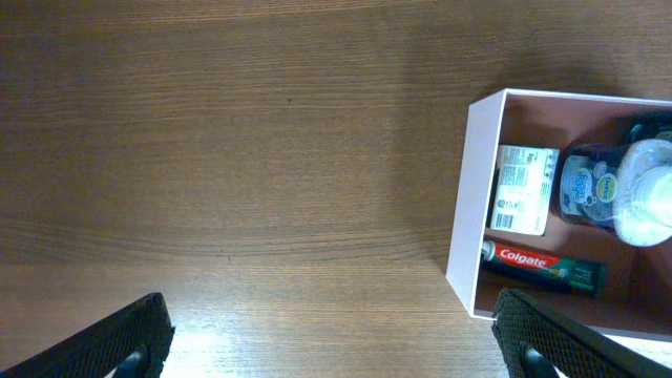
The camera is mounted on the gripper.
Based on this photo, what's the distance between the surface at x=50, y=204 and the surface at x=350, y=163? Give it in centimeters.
About 37.5 centimeters
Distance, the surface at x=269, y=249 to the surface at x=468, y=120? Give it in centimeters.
About 26.3 centimeters
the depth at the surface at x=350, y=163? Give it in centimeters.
About 37.7 centimeters
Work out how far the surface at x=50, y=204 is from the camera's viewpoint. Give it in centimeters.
About 41.9 centimeters
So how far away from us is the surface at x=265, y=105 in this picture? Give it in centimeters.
About 38.0 centimeters
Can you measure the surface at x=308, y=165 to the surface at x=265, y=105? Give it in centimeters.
About 8.2 centimeters
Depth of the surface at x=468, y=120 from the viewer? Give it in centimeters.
About 35.8 centimeters
